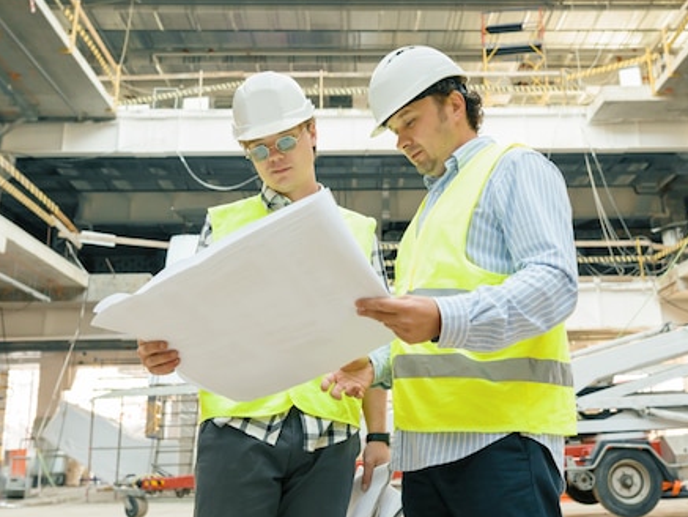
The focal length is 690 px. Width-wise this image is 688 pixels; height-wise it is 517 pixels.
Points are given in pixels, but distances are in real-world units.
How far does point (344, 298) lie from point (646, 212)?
16554 mm

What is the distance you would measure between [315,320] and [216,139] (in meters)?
11.9

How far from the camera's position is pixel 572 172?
45.9 ft

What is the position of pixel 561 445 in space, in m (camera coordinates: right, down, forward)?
(0.44, 0.38, 1.40)

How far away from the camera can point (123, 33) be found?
1671 centimetres

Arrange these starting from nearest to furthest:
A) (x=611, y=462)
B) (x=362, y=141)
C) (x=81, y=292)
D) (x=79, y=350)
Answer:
(x=611, y=462), (x=362, y=141), (x=81, y=292), (x=79, y=350)

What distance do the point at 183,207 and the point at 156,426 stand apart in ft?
16.3

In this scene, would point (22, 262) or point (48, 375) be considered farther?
point (48, 375)

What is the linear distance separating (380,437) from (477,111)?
95 cm

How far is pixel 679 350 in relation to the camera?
7.67 m

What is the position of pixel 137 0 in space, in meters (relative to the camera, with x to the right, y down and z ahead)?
(-4.40, -5.49, 14.91)

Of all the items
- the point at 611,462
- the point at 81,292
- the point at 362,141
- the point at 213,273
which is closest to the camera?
the point at 213,273

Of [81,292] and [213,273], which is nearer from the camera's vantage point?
[213,273]

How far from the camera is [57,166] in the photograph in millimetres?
14194

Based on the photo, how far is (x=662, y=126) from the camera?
506 inches

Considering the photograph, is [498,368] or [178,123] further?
[178,123]

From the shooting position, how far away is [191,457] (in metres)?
15.1

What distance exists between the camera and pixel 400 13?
1576 centimetres

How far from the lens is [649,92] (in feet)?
39.7

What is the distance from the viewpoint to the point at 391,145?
494 inches

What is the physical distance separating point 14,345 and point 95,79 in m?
12.3

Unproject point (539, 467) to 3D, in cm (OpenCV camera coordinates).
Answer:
(37, 40, 131)

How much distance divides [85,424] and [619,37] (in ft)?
50.6
